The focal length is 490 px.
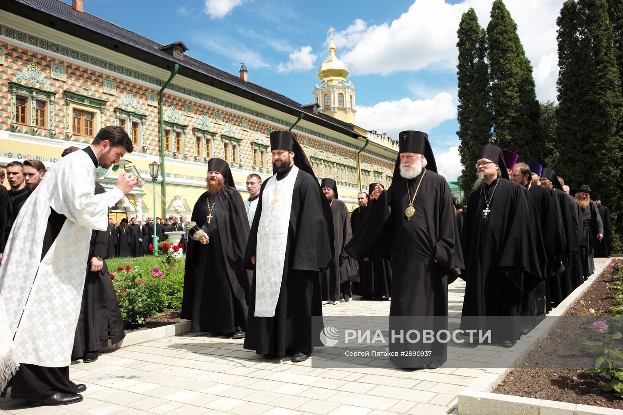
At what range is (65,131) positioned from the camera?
18.6m

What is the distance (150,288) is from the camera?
682 centimetres

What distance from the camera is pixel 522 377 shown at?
370 cm

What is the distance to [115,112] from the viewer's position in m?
20.7

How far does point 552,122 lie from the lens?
36375 mm

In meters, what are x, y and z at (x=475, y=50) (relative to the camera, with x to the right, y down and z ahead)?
(9.85, -9.43, 29.78)

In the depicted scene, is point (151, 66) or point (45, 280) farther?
point (151, 66)

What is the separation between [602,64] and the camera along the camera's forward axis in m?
24.0

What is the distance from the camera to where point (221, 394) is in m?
3.90

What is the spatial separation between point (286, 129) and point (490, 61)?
1305 cm

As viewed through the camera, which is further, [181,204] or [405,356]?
[181,204]

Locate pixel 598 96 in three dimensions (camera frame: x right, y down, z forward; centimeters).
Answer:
(1385, -536, 2384)

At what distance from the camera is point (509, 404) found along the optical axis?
119 inches

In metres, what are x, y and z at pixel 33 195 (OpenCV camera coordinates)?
(-2.13, -0.09, 3.79)

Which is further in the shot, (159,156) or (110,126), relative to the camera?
(159,156)

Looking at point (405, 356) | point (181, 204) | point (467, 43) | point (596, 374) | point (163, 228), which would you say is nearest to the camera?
point (596, 374)

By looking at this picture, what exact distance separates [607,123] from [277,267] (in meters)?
24.0

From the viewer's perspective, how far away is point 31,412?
3633 millimetres

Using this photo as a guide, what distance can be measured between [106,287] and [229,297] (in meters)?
1.55

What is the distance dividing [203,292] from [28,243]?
293cm

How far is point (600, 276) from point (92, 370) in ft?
34.1

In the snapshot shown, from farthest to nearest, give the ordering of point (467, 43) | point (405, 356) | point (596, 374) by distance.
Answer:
point (467, 43) > point (405, 356) > point (596, 374)

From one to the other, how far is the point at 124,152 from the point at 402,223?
2.64 metres
